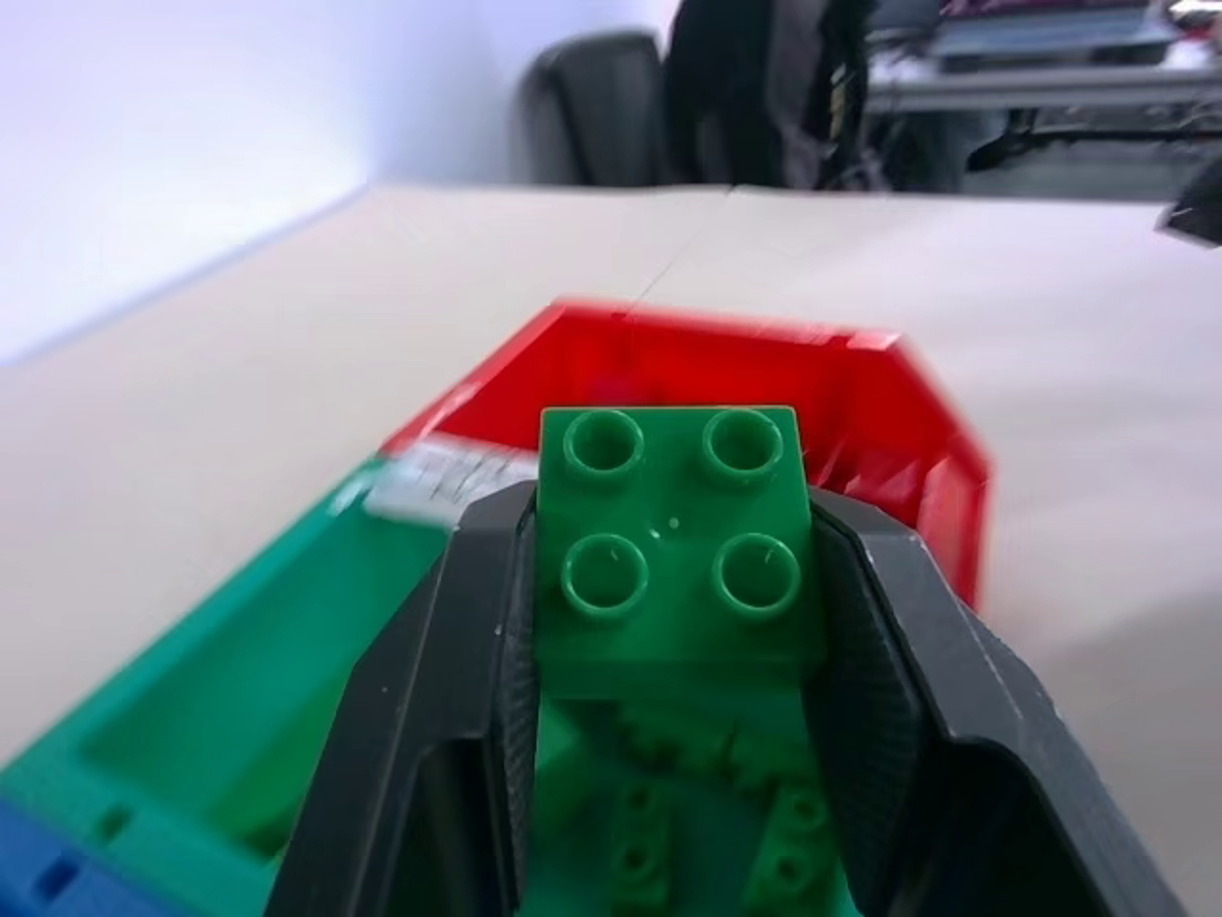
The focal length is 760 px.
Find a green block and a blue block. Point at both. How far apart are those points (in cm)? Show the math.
Green block: pixel (673, 545), depth ≈ 8.6 cm
Blue block: pixel (48, 877), depth ≈ 14.0 cm
Difference across the image ≈ 13.2 cm
Depth difference = 14.0 − 8.6 = 5.4 cm
Distance = √(difference across the image² + depth difference²) = √(13.2² + 5.4²) = 14.3 cm
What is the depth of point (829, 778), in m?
0.07
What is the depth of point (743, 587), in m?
0.08
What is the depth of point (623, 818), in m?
0.20
